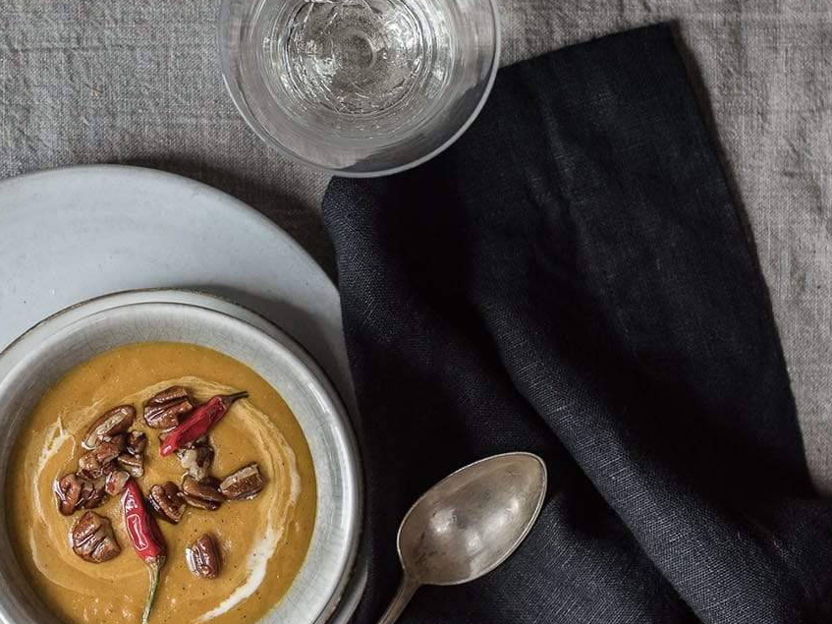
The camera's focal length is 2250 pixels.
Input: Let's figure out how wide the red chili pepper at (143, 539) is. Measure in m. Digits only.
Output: 0.011
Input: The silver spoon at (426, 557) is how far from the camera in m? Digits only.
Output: 0.811
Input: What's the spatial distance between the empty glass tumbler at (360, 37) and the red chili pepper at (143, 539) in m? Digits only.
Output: 0.195
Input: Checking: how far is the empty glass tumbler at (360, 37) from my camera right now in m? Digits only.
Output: 0.822
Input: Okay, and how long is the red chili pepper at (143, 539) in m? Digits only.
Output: 0.050
